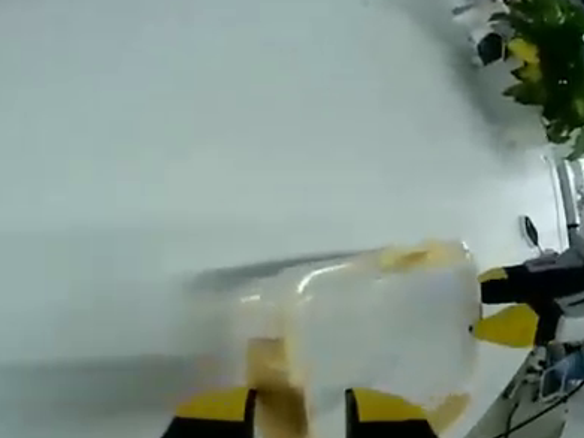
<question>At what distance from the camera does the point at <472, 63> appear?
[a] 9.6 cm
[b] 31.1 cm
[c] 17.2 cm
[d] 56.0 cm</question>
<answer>d</answer>
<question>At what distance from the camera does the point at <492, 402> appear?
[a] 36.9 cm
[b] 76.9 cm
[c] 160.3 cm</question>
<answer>a</answer>
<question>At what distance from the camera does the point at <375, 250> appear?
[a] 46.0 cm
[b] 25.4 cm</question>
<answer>b</answer>
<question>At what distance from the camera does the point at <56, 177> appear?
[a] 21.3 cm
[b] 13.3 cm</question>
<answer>b</answer>
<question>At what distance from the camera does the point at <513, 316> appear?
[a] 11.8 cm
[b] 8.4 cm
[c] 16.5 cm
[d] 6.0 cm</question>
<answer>c</answer>
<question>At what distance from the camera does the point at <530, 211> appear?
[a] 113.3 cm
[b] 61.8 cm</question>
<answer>b</answer>
